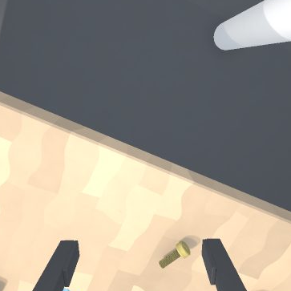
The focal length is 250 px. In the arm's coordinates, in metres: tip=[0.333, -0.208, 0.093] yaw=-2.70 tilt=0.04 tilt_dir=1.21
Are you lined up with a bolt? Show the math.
Bolt: at (175, 254)
Where the gripper would land: (144, 178)
Offset right in the image: about 0.030 m
Offset up in the image: about -0.079 m
Image right, in the arm's axes = (cos(yaw), sin(yaw)) = (cos(-2.70), sin(-2.70)) = (-0.904, -0.427)
Image up, in the arm's axes = (-sin(yaw), cos(yaw)) = (0.427, -0.904)
Move = offset right * image right + offset up * image up = 0.030 * (-0.904, -0.427) + (-0.079) * (0.427, -0.904) = (-0.061, 0.059) m
New position = tip + move = (0.333, -0.208) + (-0.061, 0.059) = (0.272, -0.149) m
Length of the move = sqrt((-0.061)^2 + 0.059^2) = 0.085 m
Lined up (within 0.02 m)? 0.085 >= 0.02, so no
